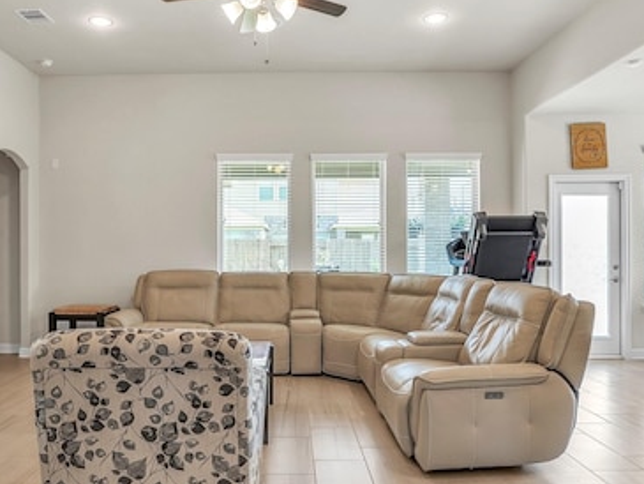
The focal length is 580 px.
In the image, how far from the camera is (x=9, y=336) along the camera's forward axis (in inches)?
259

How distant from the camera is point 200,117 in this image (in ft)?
21.4

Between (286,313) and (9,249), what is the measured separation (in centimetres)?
338

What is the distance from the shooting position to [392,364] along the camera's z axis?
4.14 meters

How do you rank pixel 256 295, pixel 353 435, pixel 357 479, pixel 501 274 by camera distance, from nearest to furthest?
pixel 357 479
pixel 353 435
pixel 501 274
pixel 256 295

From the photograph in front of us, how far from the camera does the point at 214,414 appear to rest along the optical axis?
215 cm

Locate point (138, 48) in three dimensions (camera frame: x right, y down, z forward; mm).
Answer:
(-1836, -1930, 5565)

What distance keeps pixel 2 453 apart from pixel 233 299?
9.51ft

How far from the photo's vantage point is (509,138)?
680cm

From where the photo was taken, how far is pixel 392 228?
264 inches

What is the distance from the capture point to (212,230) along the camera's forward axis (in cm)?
654

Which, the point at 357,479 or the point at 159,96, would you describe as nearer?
the point at 357,479

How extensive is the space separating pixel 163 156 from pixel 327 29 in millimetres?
2498

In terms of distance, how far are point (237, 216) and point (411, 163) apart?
2.10 meters

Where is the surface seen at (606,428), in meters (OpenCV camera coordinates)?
(1.94, 1.27, 4.22)

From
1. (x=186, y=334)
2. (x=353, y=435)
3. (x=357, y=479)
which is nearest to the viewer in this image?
(x=186, y=334)

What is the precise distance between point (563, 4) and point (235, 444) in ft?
14.4

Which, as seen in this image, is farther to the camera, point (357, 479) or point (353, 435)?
point (353, 435)

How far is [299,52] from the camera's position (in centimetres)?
581

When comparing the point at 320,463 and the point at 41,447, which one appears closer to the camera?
the point at 41,447

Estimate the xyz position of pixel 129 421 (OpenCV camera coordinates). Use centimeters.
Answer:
(-71, 66, 213)

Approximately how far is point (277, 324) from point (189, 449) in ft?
12.4

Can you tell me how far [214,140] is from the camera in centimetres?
654
